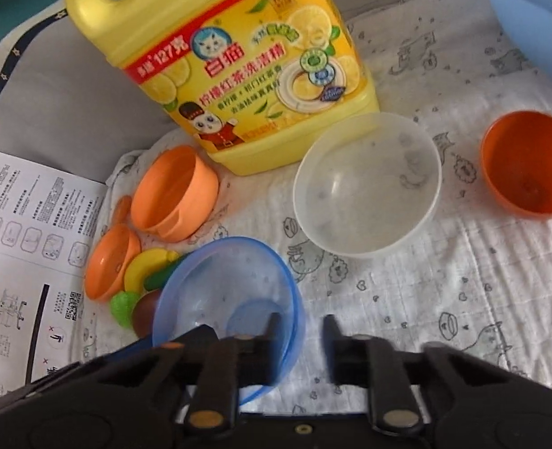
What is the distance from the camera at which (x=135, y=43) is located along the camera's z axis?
0.578ft

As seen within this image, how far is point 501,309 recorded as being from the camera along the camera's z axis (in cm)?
14.6

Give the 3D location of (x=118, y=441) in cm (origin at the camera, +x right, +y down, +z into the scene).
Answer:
(-2.9, 3.7, 4.5)

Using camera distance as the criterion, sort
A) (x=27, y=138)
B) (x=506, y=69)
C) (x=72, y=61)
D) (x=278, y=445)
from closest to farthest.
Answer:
1. (x=278, y=445)
2. (x=506, y=69)
3. (x=72, y=61)
4. (x=27, y=138)

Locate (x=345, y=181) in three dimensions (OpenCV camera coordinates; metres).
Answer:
(0.050, -0.031, 0.236)

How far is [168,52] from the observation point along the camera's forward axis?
0.184 metres

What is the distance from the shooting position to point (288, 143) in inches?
9.87

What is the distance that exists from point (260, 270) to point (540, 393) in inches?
5.79

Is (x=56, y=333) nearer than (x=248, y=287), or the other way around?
(x=248, y=287)

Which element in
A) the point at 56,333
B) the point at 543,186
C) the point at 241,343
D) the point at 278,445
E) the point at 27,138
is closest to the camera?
the point at 278,445

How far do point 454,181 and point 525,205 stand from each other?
0.050m

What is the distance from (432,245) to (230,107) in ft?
0.531

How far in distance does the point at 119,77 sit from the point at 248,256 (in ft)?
1.112

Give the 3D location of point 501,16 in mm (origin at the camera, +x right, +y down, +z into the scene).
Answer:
(175, -172, 182)

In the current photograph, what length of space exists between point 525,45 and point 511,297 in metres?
0.191

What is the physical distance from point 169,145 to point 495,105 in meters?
0.345

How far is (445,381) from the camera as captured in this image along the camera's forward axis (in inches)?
2.47

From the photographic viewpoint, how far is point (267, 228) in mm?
255

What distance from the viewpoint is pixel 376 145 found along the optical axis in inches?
9.18

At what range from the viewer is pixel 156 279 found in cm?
28.3

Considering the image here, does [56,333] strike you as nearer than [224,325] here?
No

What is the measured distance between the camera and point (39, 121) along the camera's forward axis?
43.1cm

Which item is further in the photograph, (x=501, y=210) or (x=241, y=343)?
(x=501, y=210)
